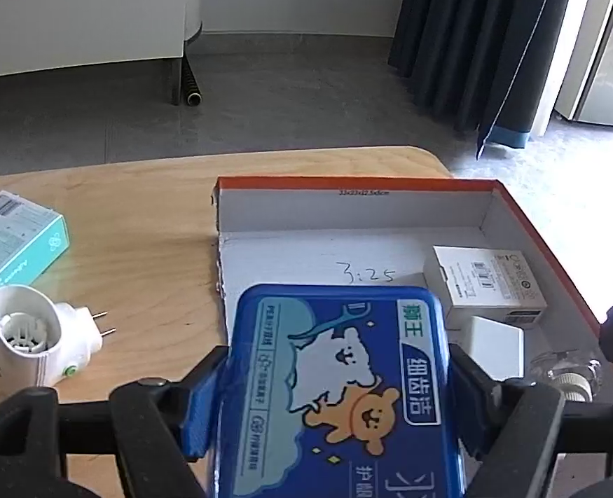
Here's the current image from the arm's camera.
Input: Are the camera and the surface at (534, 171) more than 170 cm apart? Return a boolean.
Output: False
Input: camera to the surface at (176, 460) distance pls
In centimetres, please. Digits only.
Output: 7.4
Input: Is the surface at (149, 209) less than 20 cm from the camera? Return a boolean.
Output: False
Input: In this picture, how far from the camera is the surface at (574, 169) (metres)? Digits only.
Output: 1.349
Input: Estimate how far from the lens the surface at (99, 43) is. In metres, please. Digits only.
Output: 1.036
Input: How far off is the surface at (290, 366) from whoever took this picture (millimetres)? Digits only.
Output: 126
